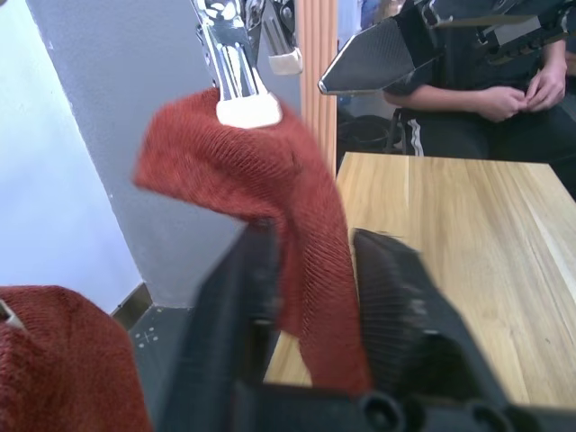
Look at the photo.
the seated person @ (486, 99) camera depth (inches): 36.1
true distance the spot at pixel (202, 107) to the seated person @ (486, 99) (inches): 40.0
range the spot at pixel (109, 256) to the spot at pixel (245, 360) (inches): 38.6
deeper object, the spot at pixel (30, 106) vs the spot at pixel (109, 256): spot at pixel (109, 256)
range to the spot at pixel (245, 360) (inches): 2.6
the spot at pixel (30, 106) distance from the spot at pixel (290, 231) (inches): 32.8
